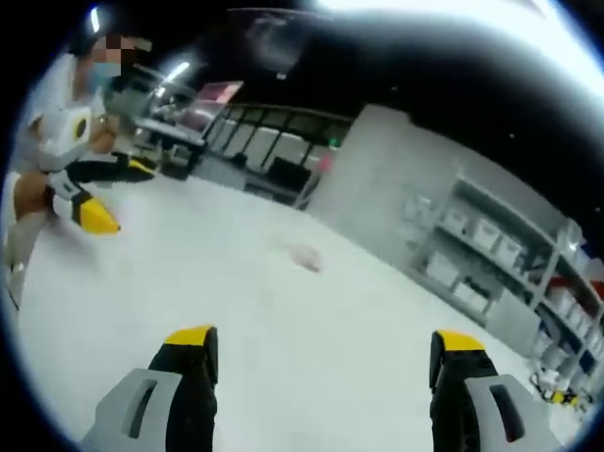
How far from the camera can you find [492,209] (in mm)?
1638

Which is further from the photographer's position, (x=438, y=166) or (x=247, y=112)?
(x=247, y=112)

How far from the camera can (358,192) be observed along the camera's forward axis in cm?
273.2

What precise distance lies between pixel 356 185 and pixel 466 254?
1.773 metres

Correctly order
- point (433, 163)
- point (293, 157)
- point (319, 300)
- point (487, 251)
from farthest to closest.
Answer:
point (293, 157) → point (433, 163) → point (487, 251) → point (319, 300)

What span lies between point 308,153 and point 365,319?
12.483 feet

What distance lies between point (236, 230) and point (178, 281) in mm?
239

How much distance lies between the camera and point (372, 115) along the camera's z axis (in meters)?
2.775

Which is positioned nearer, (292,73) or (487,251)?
(292,73)

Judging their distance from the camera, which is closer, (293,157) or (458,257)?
(458,257)

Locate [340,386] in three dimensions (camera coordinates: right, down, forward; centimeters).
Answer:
(3.4, 15.6, 15.5)

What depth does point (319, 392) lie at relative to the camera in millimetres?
141

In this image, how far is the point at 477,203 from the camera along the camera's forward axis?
1.823 m

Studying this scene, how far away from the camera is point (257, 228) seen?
0.517 m

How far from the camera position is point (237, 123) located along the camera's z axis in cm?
462.5

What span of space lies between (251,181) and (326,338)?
2307mm

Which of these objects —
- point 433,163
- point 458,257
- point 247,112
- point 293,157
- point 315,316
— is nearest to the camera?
point 315,316

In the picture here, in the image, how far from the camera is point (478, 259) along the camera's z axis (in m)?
1.932

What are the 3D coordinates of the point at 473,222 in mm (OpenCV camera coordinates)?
(1929, -75, 1767)

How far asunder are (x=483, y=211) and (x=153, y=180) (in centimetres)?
296.1

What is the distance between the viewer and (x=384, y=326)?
33.0 cm

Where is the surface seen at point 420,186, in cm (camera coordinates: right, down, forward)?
(159.0, -55.3, 245.5)

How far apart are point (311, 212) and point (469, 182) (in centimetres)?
214.5
